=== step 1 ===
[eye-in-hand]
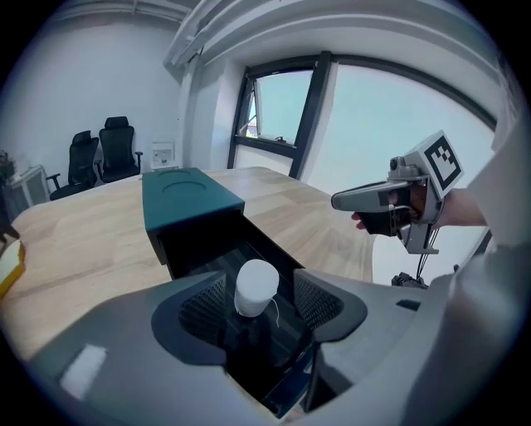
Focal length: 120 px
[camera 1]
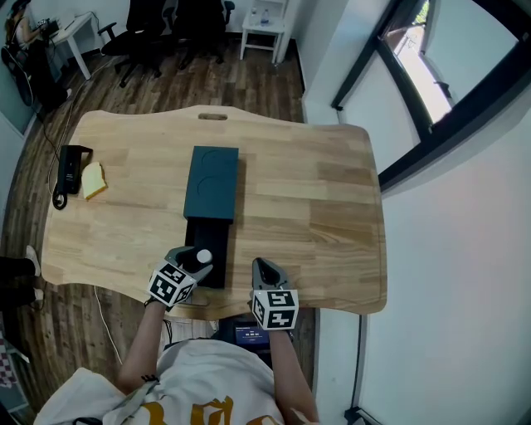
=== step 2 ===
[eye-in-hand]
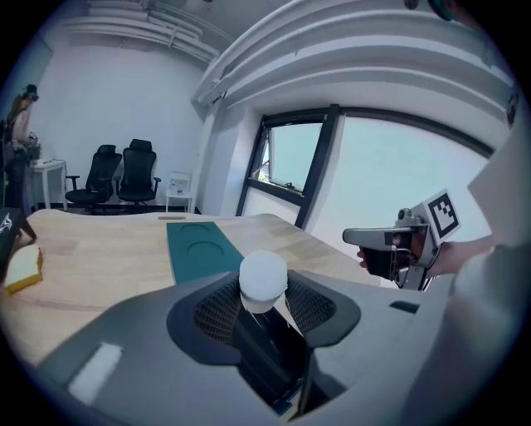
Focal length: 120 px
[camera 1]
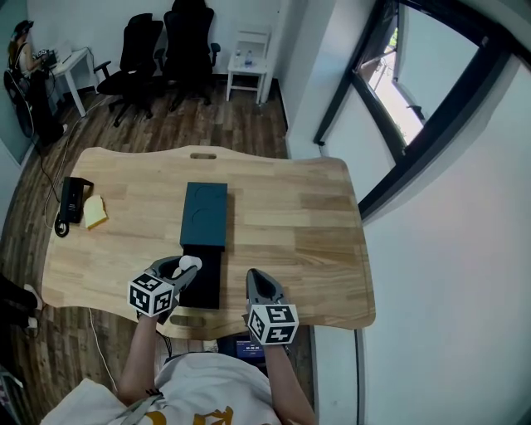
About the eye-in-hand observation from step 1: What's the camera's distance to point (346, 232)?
approximately 33.5 cm
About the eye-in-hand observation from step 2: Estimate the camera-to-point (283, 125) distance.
approximately 126.0 cm
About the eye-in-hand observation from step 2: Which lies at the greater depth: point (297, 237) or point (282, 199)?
point (282, 199)
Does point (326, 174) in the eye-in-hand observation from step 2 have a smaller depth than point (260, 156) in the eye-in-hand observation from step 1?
yes
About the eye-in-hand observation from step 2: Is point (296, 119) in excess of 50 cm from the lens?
yes
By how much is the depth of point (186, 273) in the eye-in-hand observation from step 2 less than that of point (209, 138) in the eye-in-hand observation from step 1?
106.9 cm
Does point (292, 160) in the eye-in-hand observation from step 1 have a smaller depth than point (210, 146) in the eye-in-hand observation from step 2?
yes
